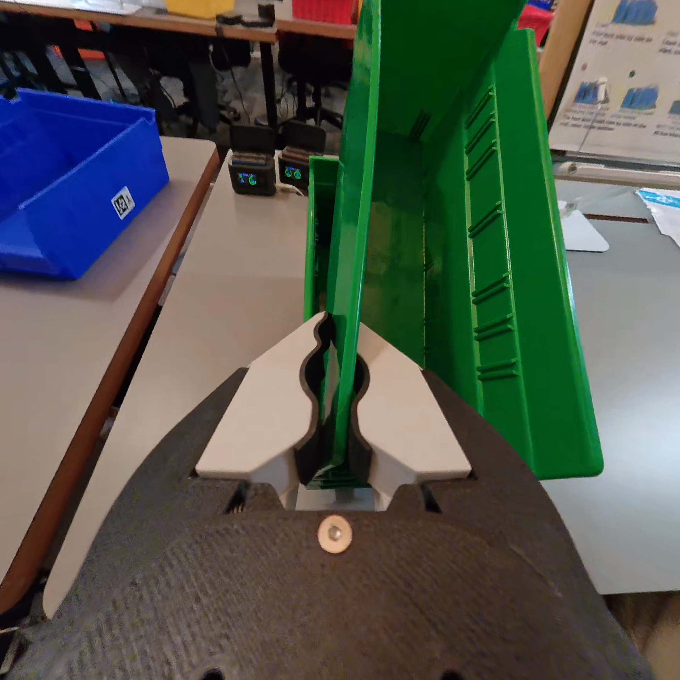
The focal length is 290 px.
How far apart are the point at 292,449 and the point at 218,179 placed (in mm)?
621

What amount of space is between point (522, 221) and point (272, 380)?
16.0cm

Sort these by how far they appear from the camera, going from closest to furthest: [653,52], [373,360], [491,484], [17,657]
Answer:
[491,484] → [373,360] → [17,657] → [653,52]

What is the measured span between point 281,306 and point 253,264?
0.094 meters

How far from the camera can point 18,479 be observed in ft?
0.787

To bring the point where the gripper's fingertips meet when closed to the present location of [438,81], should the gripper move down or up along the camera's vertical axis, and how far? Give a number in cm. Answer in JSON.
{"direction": "up", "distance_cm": 18.4}

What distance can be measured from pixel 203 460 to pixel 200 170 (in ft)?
2.095

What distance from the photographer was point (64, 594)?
0.210 metres

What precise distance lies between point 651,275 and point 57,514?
87.1 cm

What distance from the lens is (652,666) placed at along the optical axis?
266 mm

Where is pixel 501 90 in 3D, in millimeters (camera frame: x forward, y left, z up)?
(185, -105, 162)

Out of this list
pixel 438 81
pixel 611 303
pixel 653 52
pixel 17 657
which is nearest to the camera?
pixel 438 81

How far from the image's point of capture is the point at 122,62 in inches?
58.37

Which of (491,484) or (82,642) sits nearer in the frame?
(82,642)

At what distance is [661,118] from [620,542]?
1.688 feet

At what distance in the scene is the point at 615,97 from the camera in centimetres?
35.9

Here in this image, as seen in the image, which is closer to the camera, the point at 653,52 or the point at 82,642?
the point at 82,642

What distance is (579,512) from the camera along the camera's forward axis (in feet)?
0.908

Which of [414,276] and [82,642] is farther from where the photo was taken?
[414,276]

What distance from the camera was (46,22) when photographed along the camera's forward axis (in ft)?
4.080

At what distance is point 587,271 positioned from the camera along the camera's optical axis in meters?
0.495

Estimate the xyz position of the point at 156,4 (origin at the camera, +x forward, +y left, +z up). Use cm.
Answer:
(129.9, 83.8, 152.9)

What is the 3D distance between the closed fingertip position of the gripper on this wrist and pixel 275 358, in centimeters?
6.2

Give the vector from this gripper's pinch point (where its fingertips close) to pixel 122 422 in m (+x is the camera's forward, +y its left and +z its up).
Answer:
(0.128, 0.214, -0.096)

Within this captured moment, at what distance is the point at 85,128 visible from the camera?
0.465 meters

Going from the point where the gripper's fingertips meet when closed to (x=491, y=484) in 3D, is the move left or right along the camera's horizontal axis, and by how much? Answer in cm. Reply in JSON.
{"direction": "right", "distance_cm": 3.3}

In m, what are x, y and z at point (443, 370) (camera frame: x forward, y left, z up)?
(0.200, -0.072, -0.022)
